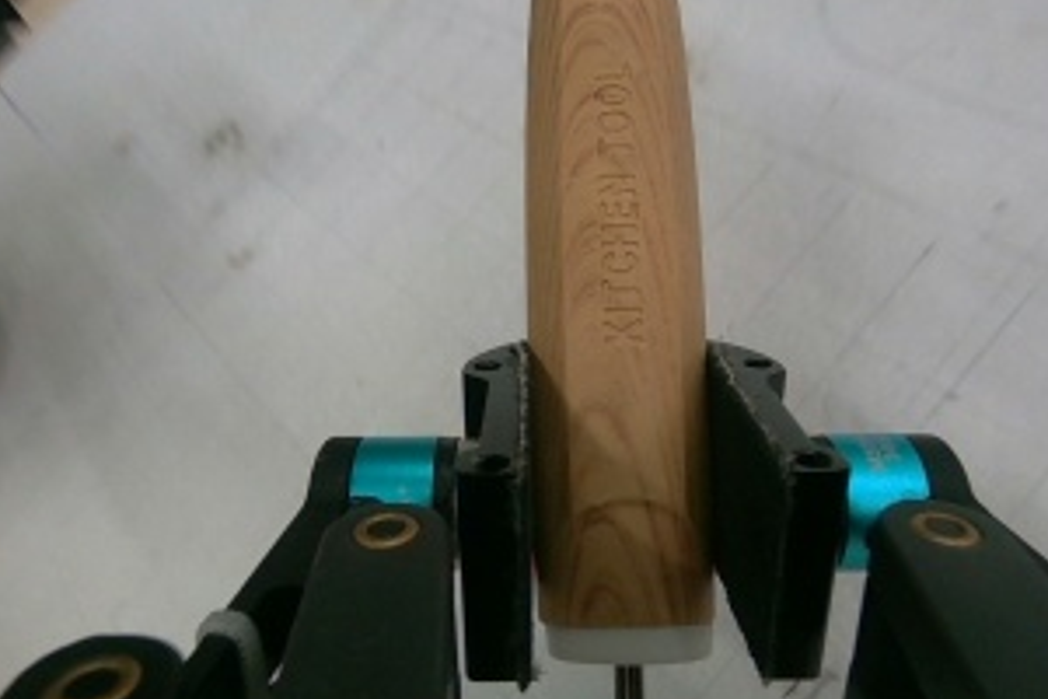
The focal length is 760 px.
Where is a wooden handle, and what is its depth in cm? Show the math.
Position in the image: (613, 169)
Edge pixels: (528, 304), (699, 299)
Span in the image = √((699 - 528)² + (304 - 299)²) = 171 px
True span ≈ 2.2 cm
Depth = focal length × true span / span in the image = 760 × 2.2 / 171 = 9.8 cm
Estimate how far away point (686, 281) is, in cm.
9.8
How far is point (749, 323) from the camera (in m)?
0.156
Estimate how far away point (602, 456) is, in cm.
9.1
